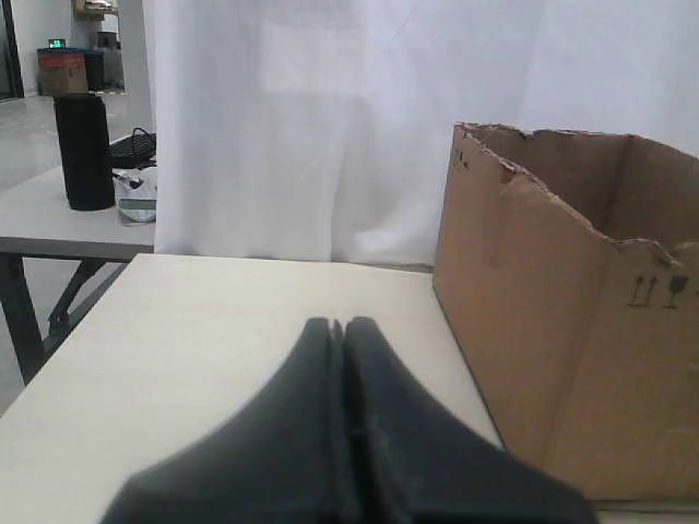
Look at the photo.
is the spot at (545,370) further away than 27 centimetres from cam
yes
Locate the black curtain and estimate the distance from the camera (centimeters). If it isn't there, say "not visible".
not visible
Is a black cylinder visible?
yes
Say the depth of the white curtain at pixel (329,109). Answer in centimeters. If it isn't there, say "not visible".
63.6 centimetres
How far is the spot at (252,36) away from the spot at (267,167) in centimeters?
15.3 centimetres
